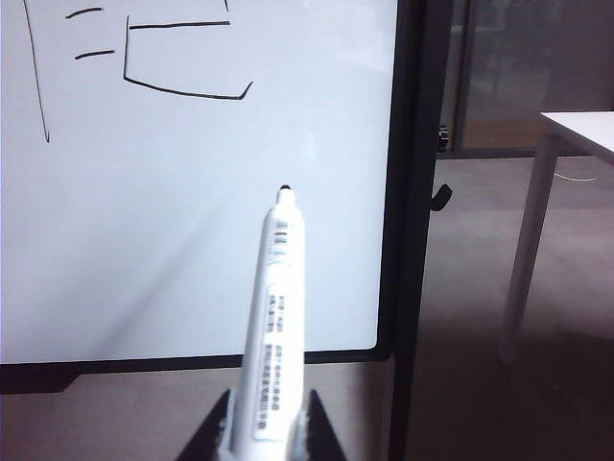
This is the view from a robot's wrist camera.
Operator: For the point at (470, 153) and the point at (436, 359), which is farther from the camera?
1. the point at (470, 153) 2. the point at (436, 359)
Robot: 1
Operator: What's the depth to the point at (175, 59)?
1. 16 cm 2. 33 cm
Robot: 2
Operator: Tell me which of the point at (426, 364) and the point at (439, 43) sits nearer to the lens.
1. the point at (439, 43) 2. the point at (426, 364)
Robot: 1
Operator: Can you tell me whether the point at (123, 206) or the point at (506, 330) is closer to the camera?
1. the point at (506, 330) 2. the point at (123, 206)
Robot: 2
Operator: From the point at (470, 153), how far is the point at (436, 359)?
1. 432 cm 2. 95 cm 3. 203 cm
Robot: 3
